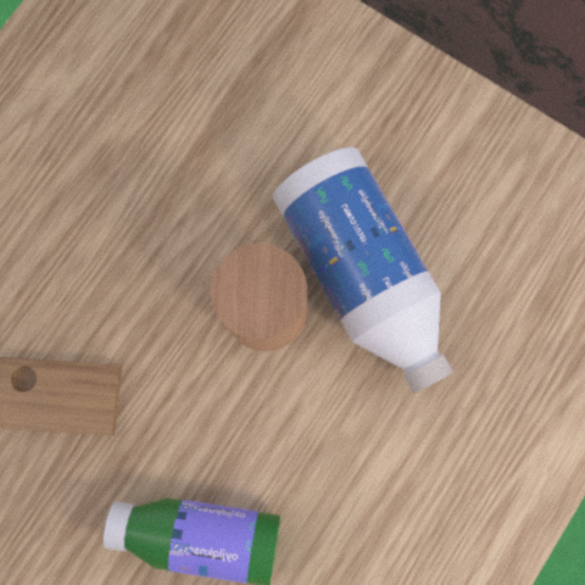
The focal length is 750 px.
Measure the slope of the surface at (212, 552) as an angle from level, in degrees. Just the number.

9

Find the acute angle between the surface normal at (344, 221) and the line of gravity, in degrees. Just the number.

7

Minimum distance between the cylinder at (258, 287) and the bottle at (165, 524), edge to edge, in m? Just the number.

0.107

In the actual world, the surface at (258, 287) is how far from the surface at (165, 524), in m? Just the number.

0.163

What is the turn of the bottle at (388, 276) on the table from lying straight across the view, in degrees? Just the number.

62

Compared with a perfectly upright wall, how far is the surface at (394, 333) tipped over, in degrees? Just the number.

51

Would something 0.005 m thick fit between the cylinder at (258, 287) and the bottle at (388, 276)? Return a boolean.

True

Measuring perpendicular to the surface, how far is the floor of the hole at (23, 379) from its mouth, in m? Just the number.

0.009

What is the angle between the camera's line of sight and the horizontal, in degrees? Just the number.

80

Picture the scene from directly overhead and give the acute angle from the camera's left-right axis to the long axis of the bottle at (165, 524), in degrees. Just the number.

9

